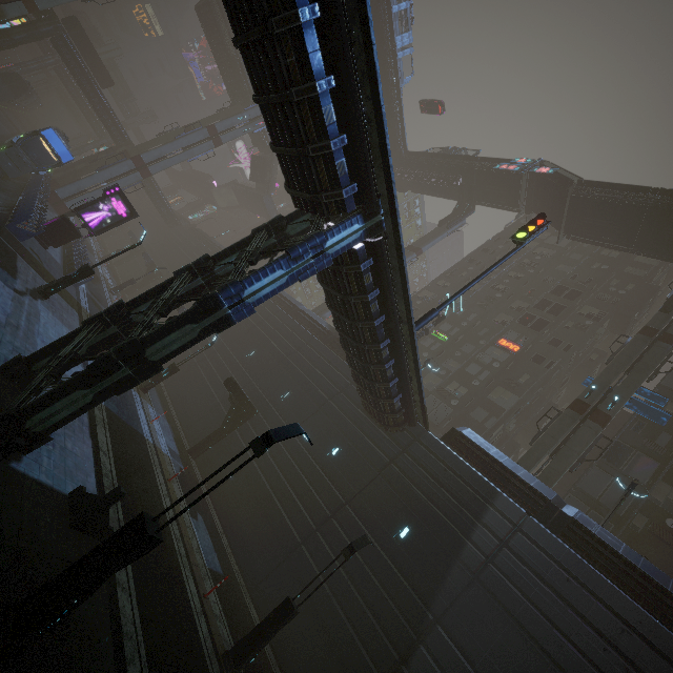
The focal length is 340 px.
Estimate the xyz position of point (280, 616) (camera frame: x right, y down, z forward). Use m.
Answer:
(-1.79, 8.90, 10.69)

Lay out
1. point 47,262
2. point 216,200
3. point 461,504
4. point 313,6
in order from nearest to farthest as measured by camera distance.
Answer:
point 313,6
point 461,504
point 47,262
point 216,200

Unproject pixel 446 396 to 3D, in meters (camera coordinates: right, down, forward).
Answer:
(10.25, 5.64, 31.39)

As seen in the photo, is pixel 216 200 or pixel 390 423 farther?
pixel 216 200

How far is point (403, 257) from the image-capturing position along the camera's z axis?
38.7 ft

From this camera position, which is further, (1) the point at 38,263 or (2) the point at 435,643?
(1) the point at 38,263

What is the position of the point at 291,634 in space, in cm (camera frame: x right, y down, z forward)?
(-190, 1265, 1427)

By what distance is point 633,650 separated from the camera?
37.5 feet

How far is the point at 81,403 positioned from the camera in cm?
847

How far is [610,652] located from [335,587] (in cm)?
1000

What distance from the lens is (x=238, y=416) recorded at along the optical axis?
22297 mm

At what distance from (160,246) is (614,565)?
198 feet

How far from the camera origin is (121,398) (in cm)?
1703

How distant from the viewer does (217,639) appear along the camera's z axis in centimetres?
1076

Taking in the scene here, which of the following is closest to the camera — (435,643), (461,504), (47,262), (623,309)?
(435,643)

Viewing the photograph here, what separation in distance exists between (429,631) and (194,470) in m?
14.6

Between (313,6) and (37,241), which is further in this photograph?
(37,241)

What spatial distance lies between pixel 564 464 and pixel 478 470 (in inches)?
270

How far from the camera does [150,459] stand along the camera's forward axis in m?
15.4

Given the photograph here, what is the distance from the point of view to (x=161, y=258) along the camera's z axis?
1951 inches

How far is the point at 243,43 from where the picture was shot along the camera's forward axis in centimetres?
881

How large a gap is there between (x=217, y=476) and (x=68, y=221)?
19059mm

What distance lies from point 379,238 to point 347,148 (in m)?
3.00
